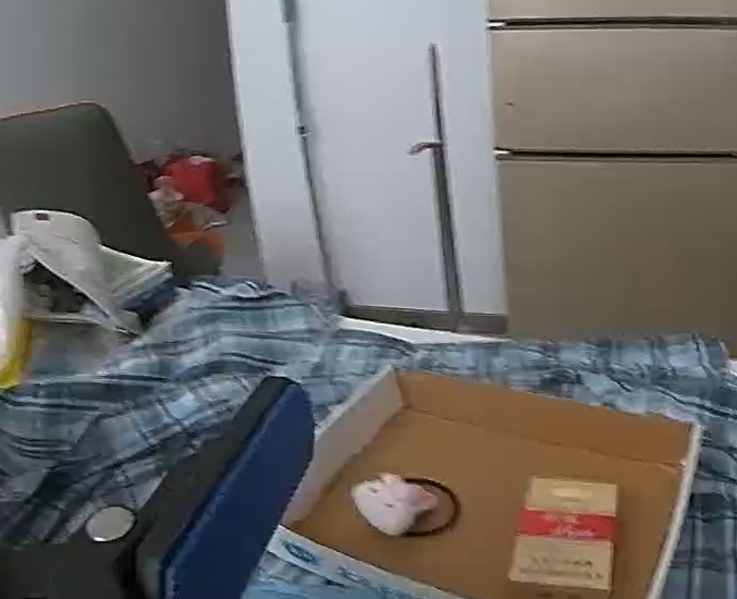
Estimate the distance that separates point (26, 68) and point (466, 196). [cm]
approx. 210cm
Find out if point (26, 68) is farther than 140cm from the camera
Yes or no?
yes
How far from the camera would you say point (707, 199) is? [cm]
approx. 111cm
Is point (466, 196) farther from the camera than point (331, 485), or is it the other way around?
point (466, 196)
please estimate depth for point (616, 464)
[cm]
approx. 44cm
